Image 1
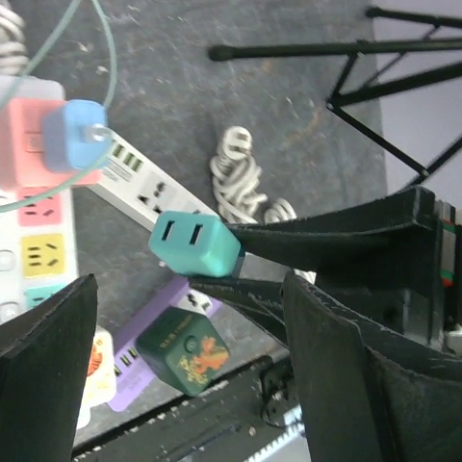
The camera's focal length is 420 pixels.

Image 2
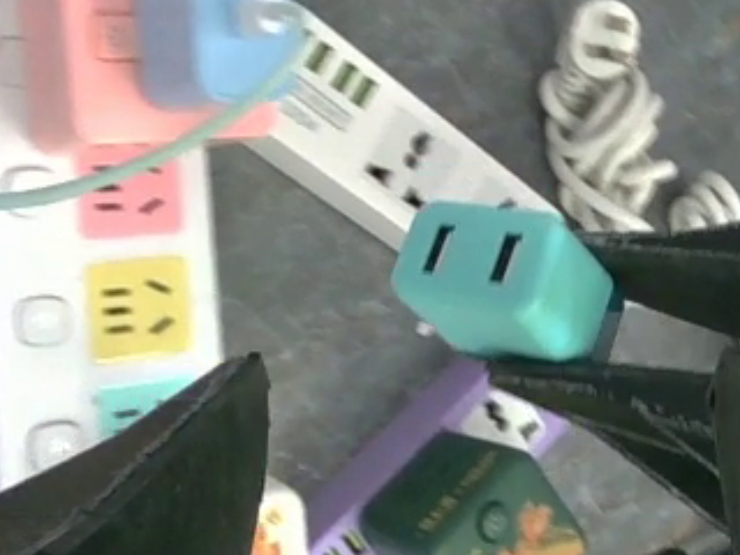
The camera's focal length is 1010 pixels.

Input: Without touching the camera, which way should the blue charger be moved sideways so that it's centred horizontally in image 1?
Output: right
